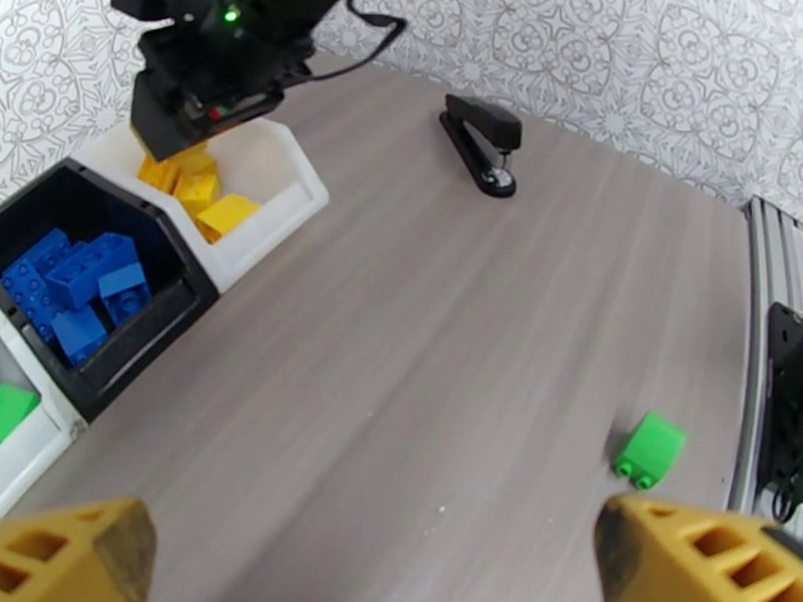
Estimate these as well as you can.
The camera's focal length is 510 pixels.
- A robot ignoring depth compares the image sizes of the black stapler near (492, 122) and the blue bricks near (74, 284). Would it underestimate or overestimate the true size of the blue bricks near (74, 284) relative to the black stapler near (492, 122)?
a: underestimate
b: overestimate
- b: overestimate
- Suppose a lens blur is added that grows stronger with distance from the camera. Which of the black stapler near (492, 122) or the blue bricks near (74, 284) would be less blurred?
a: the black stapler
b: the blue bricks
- b: the blue bricks
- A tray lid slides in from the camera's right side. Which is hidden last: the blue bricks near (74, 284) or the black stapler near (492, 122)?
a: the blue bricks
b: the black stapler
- a: the blue bricks
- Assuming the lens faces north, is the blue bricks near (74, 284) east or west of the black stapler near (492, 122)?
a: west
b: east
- a: west
